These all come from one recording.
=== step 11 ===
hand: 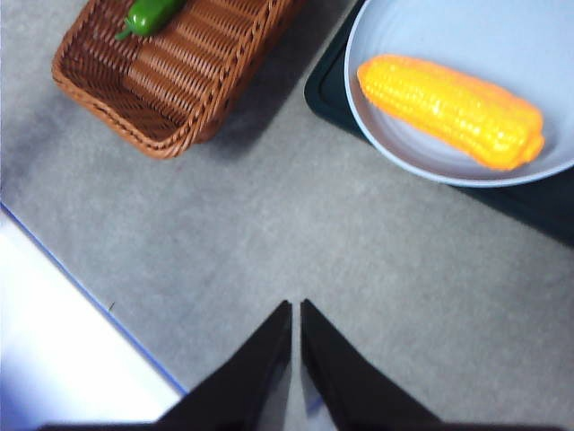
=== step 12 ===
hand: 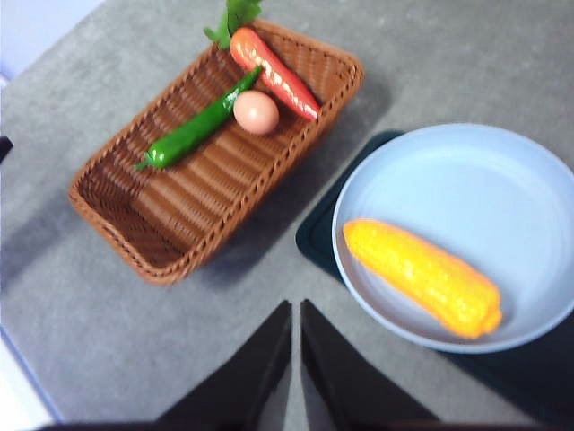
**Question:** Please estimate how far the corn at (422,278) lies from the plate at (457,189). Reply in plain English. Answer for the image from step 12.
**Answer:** Straight line: 11.4 cm.

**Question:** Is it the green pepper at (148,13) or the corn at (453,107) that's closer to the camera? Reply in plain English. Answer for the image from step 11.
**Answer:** the corn

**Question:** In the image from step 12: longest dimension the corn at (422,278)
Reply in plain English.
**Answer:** Maybe 13.2 cm.

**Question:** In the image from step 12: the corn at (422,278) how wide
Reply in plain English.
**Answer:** roughly 4.5 cm

